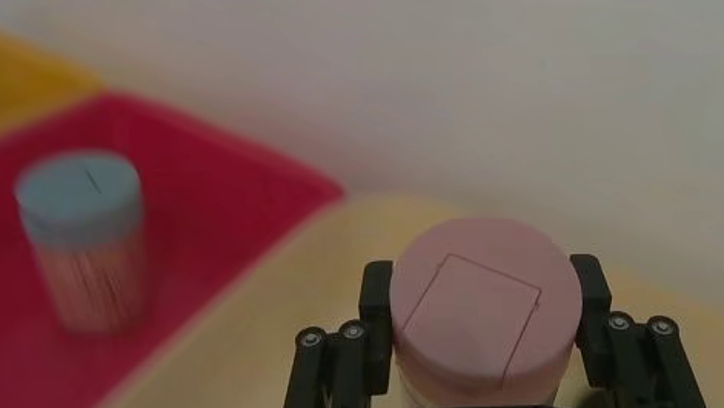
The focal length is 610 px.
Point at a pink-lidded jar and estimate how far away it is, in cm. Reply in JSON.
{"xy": [477, 307], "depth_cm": 14.8}
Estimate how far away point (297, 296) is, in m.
0.295
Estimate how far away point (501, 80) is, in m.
0.342
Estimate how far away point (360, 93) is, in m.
0.384
